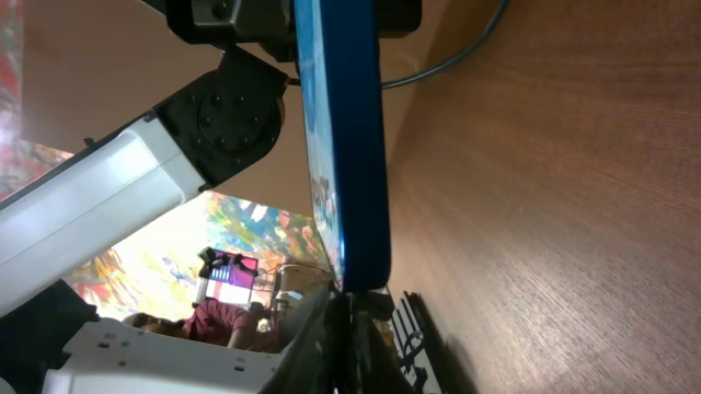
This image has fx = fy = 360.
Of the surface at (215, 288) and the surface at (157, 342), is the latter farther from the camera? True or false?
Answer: False.
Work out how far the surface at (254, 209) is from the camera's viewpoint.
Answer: 263.8cm.
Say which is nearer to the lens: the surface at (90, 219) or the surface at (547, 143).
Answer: The surface at (90, 219).
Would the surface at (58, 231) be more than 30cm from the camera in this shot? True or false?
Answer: False.
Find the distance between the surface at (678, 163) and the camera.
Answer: 22.9cm.
